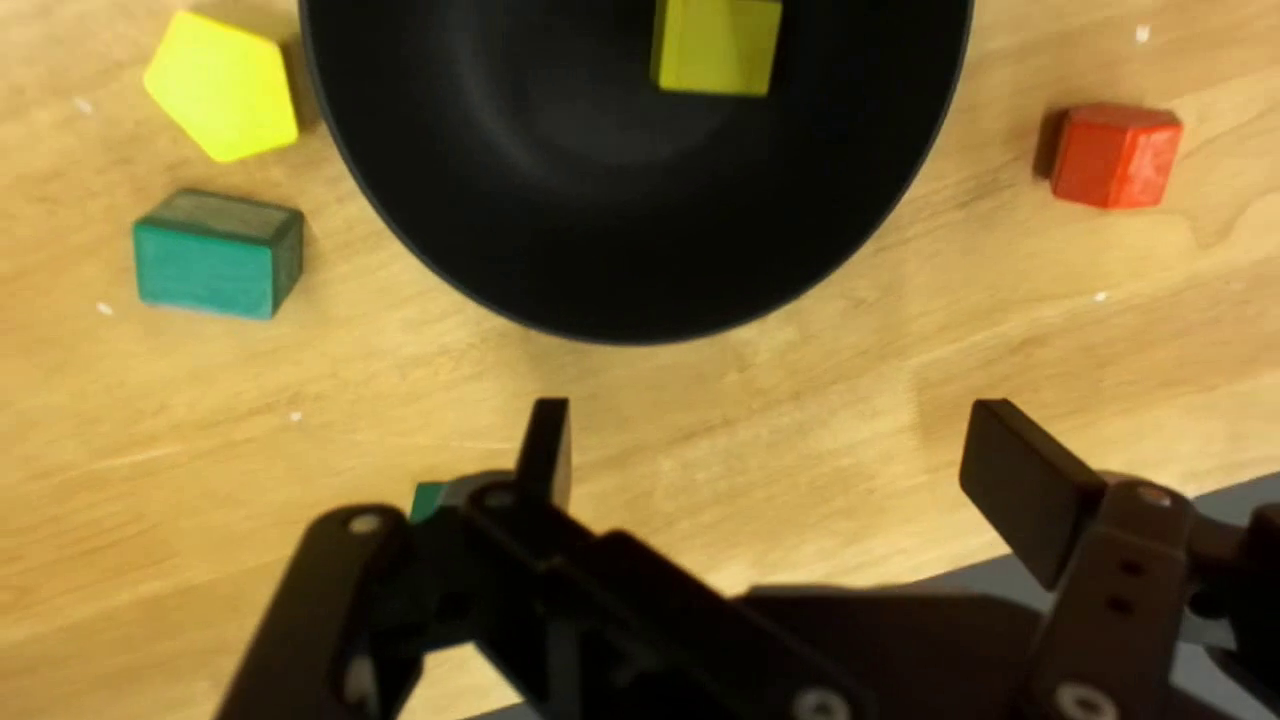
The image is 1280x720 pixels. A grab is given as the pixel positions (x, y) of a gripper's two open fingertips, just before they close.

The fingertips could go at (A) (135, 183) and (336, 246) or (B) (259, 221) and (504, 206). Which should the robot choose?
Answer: A

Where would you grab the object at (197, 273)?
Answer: [[249, 323], [255, 157]]

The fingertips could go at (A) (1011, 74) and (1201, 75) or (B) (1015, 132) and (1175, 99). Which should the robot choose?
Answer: B

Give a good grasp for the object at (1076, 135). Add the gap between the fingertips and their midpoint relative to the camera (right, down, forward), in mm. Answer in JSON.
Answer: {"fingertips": [[1022, 230], [1164, 56]], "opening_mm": 73, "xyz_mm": [167, -81, 275]}

